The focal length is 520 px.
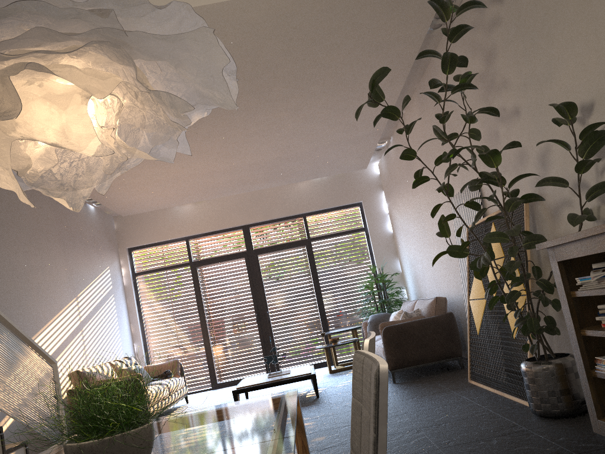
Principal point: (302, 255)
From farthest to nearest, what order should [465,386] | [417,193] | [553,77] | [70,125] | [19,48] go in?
1. [417,193]
2. [465,386]
3. [553,77]
4. [70,125]
5. [19,48]

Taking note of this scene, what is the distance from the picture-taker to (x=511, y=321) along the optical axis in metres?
4.38

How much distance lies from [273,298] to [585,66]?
736 centimetres

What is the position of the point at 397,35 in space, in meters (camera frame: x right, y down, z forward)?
(0.90, -2.08, 4.95)

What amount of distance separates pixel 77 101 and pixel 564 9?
3.16m

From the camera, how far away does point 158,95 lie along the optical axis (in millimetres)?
1406

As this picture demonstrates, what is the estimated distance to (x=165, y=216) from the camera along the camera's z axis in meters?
9.92

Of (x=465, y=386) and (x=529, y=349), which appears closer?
(x=529, y=349)

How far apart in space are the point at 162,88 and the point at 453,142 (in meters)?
4.64

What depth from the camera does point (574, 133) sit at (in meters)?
3.17

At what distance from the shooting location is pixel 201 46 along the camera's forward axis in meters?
1.35

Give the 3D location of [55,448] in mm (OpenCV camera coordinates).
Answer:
(-944, 739, 2002)

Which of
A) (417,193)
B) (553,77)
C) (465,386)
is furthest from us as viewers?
(417,193)

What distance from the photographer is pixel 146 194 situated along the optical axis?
334 inches

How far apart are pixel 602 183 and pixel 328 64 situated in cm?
299

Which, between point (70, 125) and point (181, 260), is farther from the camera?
point (181, 260)

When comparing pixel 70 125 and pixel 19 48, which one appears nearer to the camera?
pixel 19 48

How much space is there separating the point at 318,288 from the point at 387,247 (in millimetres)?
1503

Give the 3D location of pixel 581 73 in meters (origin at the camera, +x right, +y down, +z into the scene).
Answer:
(1.73, -1.13, 3.25)

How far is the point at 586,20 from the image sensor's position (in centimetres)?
310

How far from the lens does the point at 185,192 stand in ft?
28.9

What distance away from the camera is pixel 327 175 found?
9612 millimetres

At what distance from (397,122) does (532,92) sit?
159 inches
